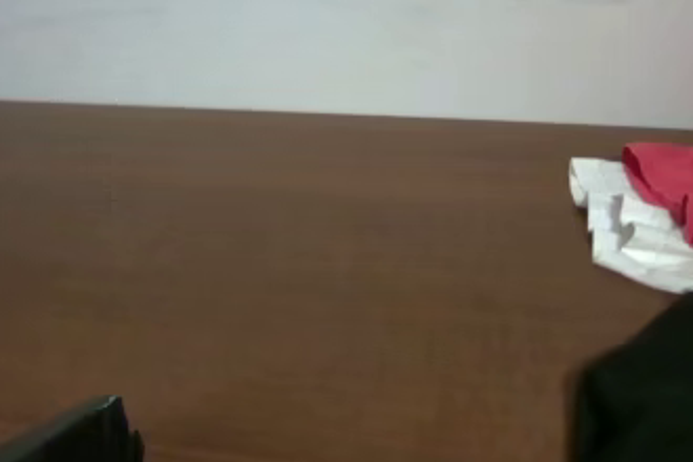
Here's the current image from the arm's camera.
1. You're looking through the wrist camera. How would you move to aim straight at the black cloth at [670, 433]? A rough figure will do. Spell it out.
Four inches right and six inches down.
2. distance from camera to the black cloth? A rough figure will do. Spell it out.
Eleven inches.
